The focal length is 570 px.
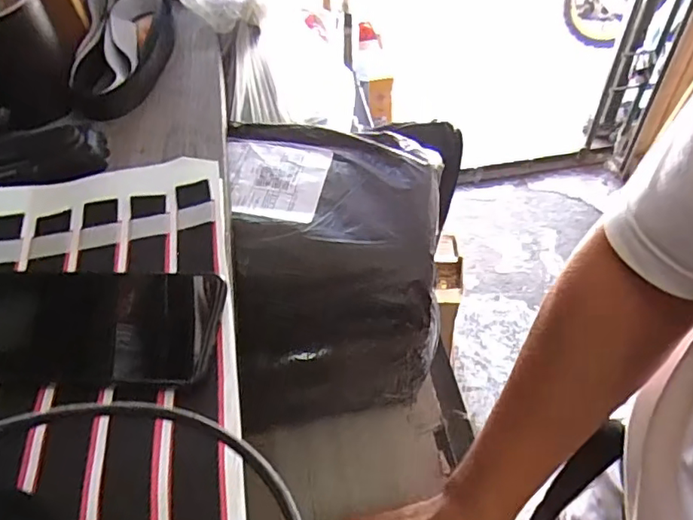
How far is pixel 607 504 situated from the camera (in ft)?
1.484

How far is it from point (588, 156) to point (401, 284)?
69.61 inches

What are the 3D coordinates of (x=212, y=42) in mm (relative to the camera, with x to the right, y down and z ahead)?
(-136, -219, 575)

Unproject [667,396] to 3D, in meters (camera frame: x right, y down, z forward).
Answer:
(0.207, 0.088, 0.374)

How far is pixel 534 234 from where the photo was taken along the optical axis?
1.834m

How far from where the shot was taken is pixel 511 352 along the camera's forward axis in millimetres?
1583

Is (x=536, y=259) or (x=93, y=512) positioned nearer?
(x=93, y=512)

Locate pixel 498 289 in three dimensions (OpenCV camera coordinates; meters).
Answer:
(0.453, 0.087, 1.718)

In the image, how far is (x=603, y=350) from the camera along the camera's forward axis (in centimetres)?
38.0

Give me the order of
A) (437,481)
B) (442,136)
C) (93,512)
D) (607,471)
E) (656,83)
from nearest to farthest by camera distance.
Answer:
(93,512) → (607,471) → (437,481) → (442,136) → (656,83)

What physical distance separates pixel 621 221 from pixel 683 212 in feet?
0.119

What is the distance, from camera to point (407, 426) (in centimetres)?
61.6

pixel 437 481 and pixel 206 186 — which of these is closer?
pixel 206 186

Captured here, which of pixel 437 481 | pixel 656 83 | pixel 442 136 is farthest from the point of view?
pixel 656 83

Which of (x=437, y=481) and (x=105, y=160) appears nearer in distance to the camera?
(x=105, y=160)

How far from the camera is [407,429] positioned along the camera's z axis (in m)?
0.614

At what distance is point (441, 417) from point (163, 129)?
407 millimetres

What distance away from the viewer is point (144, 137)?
1.573ft

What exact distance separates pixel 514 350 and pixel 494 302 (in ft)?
0.524

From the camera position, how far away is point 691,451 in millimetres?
303

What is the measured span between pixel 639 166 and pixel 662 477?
170.4cm

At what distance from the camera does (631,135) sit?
73.55 inches

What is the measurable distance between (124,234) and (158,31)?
0.911 ft
